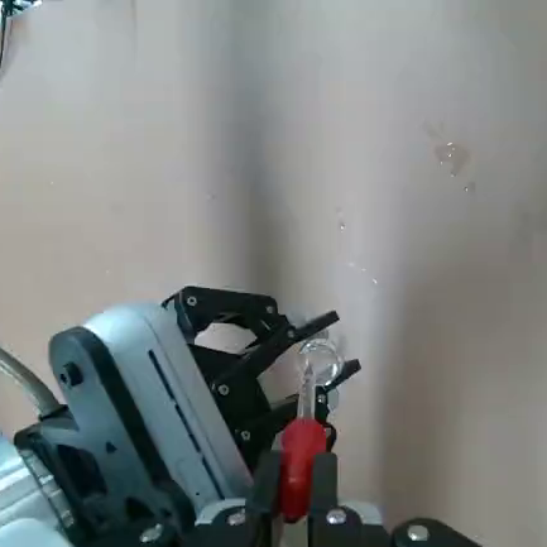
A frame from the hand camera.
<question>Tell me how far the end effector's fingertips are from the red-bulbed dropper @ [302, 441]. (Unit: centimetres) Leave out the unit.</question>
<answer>1.1</answer>
